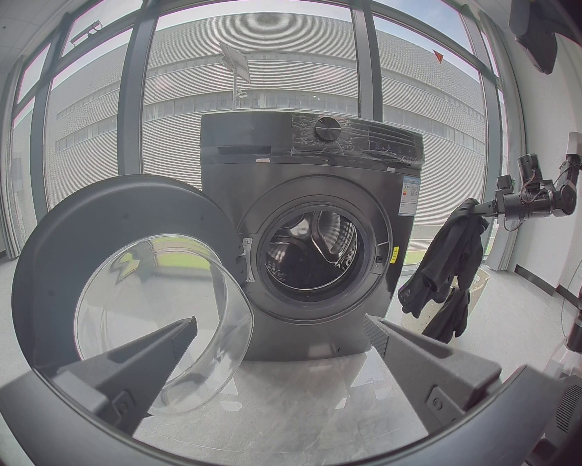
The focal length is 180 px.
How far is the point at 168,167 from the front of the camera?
942mm

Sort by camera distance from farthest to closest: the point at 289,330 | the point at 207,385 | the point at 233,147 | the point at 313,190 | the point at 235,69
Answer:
the point at 235,69 → the point at 289,330 → the point at 313,190 → the point at 233,147 → the point at 207,385

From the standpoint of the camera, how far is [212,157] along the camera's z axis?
0.368 metres

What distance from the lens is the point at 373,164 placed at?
405 mm

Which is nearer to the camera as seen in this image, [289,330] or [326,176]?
[326,176]

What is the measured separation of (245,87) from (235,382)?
1442mm

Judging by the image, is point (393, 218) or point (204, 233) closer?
point (204, 233)

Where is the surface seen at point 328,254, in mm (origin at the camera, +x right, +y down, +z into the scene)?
(169, 99, 807)

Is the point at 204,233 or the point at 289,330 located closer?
the point at 204,233

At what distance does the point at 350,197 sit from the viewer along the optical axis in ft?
1.443

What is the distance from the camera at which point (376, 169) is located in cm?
41.2

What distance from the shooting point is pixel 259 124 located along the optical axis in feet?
1.174

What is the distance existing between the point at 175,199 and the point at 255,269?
299 mm

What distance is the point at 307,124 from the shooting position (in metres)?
0.366

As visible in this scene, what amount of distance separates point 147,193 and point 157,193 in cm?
1.5

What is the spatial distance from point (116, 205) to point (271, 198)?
315 millimetres

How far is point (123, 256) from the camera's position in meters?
0.169

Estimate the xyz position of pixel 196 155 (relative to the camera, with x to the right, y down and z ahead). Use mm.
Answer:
(-577, -475, 949)

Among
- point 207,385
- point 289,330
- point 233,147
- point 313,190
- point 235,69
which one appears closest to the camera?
point 207,385

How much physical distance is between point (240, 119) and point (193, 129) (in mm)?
814

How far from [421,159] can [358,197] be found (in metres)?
0.220

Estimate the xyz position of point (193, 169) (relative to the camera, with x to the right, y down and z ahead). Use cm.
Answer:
(-60.0, -39.7, 97.3)

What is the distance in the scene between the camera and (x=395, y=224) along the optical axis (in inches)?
18.53
